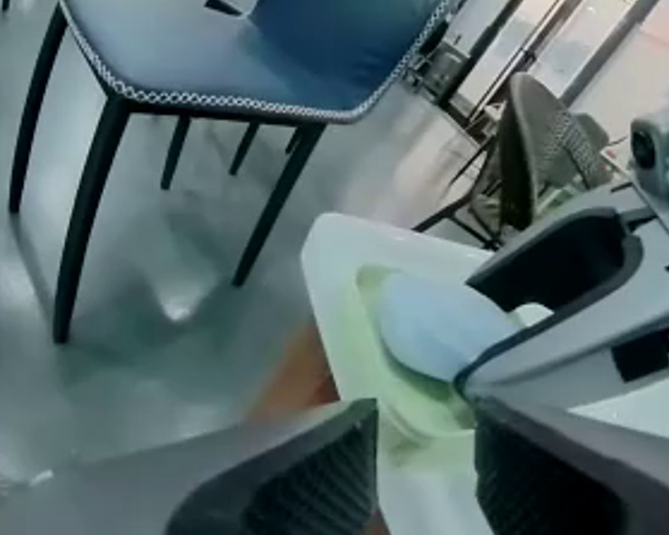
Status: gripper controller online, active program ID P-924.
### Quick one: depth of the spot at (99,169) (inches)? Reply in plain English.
Roughly 14.3 inches from the viewpoint.

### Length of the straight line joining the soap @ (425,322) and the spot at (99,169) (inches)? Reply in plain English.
approx 15.1 inches

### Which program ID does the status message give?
P-924

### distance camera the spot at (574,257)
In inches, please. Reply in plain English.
Close to 6.2 inches.

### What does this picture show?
Two robot grippers are near a pale blue, soap-like object in a light green dish on a white surface, with a blue chair and a grey chair beyond.

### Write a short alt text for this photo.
Robot grippers by a pale blue object in a green dish, with chairs nearby.

